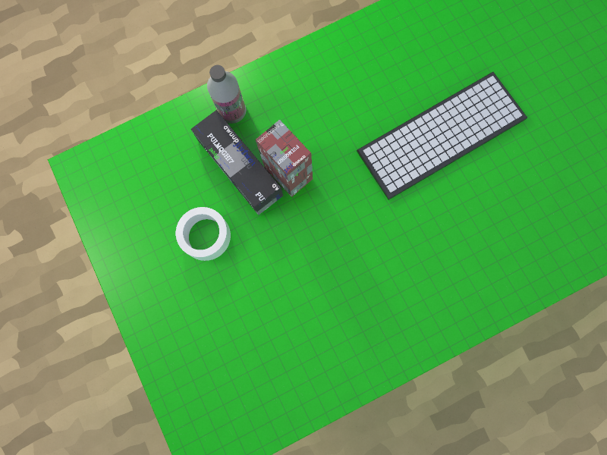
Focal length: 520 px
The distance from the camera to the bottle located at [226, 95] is 42 inches.
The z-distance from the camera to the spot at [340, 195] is 45 inches.
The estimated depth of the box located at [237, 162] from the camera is 43 inches.
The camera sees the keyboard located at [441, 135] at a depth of 45 inches.
